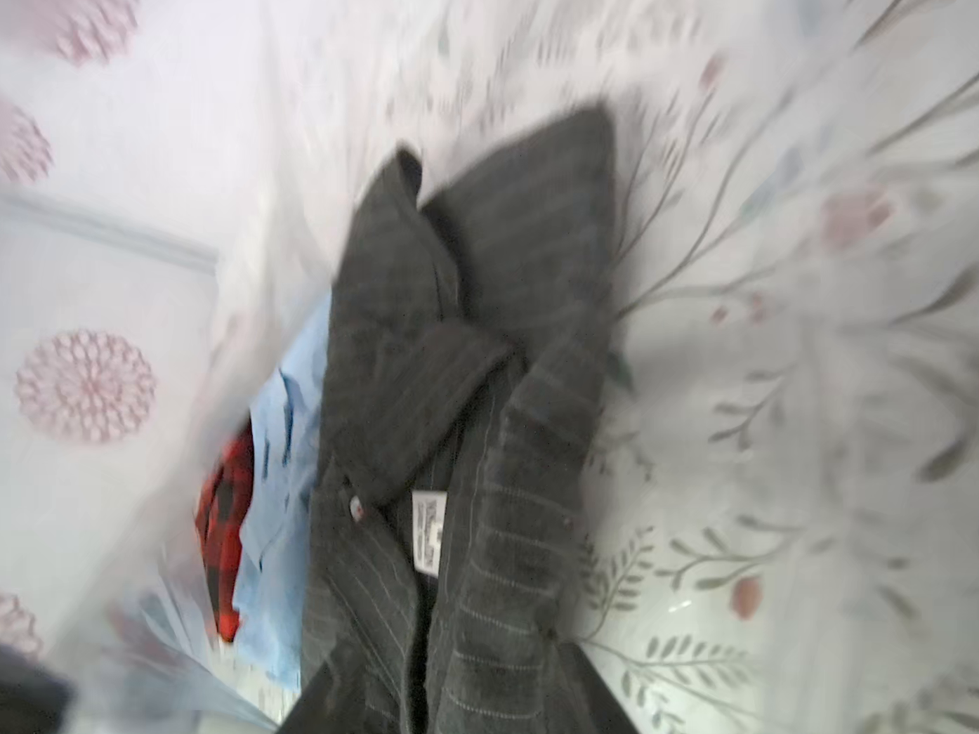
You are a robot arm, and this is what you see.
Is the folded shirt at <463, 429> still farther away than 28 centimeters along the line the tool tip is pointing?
nope
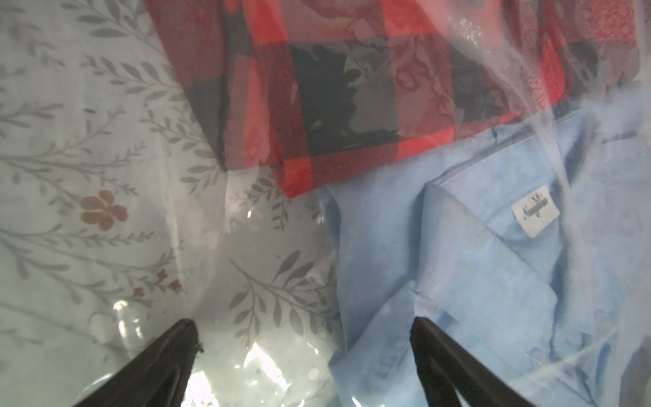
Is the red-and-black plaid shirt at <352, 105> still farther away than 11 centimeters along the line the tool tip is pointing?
nope
